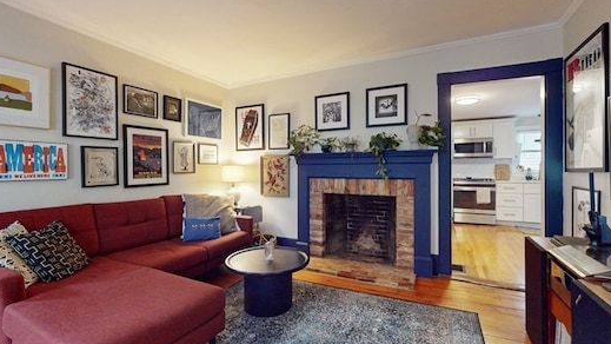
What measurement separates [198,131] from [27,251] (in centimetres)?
234

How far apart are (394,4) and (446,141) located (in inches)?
59.3

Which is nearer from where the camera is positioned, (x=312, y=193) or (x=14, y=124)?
(x=14, y=124)

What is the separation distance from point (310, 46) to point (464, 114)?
4.46 meters

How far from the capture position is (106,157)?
2914 millimetres

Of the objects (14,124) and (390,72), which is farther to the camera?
(390,72)

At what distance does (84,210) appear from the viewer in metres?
2.59

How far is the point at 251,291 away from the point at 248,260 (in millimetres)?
241

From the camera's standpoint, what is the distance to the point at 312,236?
3.80 meters

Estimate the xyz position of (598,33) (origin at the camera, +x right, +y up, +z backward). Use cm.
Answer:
(199, 94, -198)

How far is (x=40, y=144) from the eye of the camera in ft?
7.97

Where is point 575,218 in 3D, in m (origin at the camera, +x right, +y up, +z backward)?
(2.22, -0.38, -2.41)

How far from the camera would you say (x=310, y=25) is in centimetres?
271

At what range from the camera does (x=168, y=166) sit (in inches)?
141

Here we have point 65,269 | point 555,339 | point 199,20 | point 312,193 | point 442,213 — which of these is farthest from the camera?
point 312,193

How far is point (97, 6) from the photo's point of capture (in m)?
2.38

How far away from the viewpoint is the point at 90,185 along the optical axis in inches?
110

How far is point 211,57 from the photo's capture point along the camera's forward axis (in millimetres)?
3447

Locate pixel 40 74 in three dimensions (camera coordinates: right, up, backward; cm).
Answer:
(-221, 81, -242)

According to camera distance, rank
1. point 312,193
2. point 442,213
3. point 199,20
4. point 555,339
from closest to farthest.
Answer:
point 555,339
point 199,20
point 442,213
point 312,193

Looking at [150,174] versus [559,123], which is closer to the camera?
[559,123]

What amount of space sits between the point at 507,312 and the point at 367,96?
2526 mm

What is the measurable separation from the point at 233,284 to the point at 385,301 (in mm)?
1474
